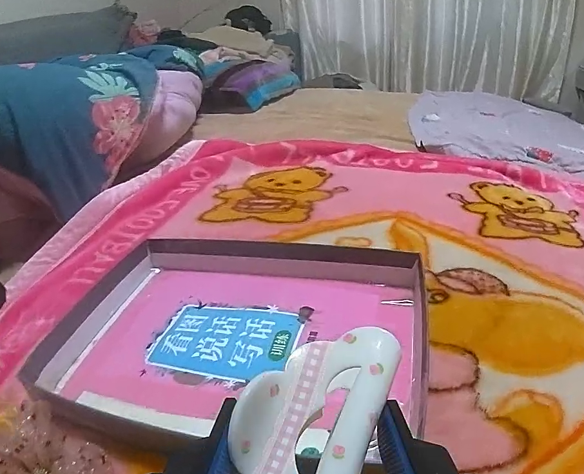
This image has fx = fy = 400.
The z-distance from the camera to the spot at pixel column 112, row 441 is 23.5 centimeters.
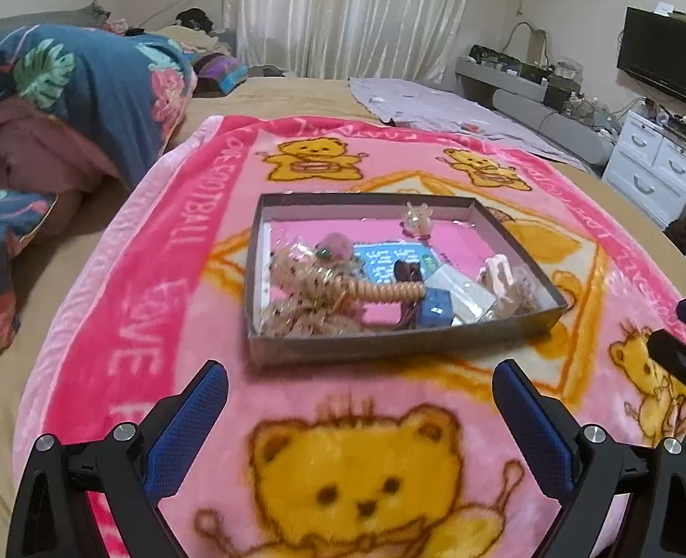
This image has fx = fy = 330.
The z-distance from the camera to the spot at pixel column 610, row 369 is 25.6 centimeters.
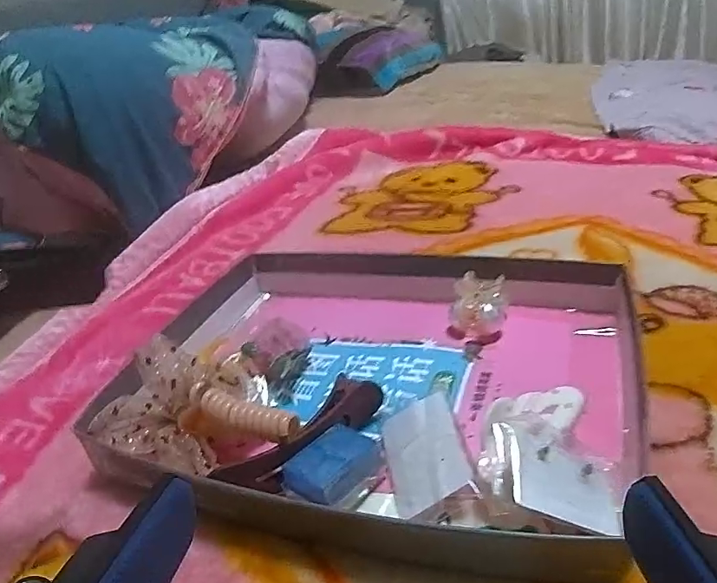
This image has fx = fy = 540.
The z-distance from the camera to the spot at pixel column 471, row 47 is 246.6 centimeters.
